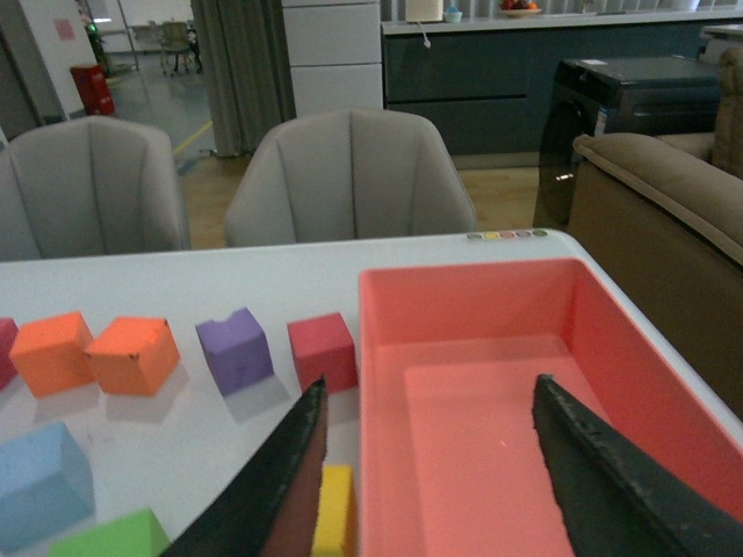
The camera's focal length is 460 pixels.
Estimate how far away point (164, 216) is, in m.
0.878
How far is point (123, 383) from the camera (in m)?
0.486
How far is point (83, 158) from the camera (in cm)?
94.0
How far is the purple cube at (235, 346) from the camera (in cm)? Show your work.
Real size ≈ 7.5 cm
Edges: (226, 320), (249, 386)
Apparent size = √((249 − 226)² + (386 − 320)²) = 70 px
Depth = focal length × real size / apparent size = 460 × 7.5 / 70 = 49.3 cm
